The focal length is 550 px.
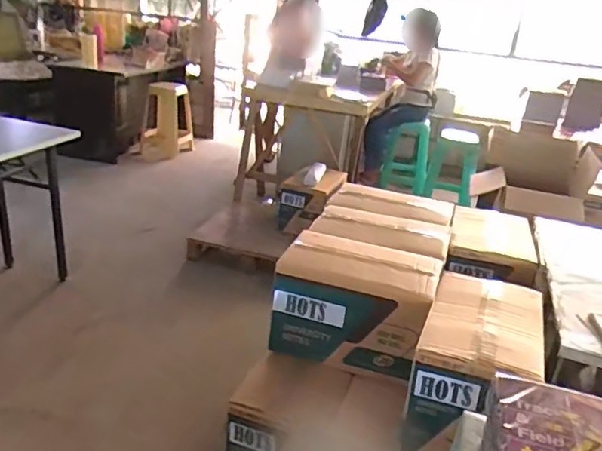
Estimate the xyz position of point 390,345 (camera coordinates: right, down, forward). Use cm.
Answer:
(25.1, 33.8, 153.0)

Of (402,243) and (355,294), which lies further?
(402,243)

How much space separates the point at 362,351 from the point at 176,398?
1.041 m

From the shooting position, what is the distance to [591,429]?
2.228 feet

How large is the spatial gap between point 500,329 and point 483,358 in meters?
0.129

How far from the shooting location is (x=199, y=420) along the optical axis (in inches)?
87.01

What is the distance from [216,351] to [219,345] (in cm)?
2.5

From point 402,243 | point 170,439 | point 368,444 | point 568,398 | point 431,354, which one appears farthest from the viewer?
point 170,439

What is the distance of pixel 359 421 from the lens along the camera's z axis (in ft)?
5.024

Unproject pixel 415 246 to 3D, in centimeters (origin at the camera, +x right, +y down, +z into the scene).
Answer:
(36.9, 6.9, 175.8)

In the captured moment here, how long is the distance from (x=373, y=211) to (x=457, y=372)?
3.171 feet

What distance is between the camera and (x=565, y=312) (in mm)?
1436

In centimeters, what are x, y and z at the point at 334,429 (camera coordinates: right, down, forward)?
(9.5, 57.8, 154.6)

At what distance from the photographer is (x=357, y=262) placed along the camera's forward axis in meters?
1.618

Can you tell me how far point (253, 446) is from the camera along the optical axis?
150.8 cm

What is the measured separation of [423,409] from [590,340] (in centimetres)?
45.0

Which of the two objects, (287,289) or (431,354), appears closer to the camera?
(431,354)

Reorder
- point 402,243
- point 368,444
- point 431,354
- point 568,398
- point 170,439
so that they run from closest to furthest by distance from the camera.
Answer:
point 568,398 < point 431,354 < point 368,444 < point 402,243 < point 170,439

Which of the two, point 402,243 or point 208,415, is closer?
point 402,243

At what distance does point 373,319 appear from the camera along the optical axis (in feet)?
5.082

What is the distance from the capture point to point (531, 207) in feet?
8.850

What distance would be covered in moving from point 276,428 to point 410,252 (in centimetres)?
67.4

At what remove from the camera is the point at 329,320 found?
1576mm
